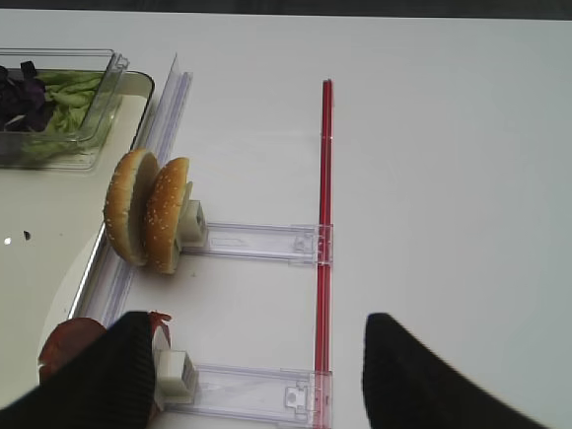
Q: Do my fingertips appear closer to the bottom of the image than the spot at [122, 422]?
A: no
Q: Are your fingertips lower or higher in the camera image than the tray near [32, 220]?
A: lower
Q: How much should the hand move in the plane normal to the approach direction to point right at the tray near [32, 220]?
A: left by 8 in, down by 4 in
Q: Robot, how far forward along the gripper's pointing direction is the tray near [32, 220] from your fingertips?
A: approximately 12 in
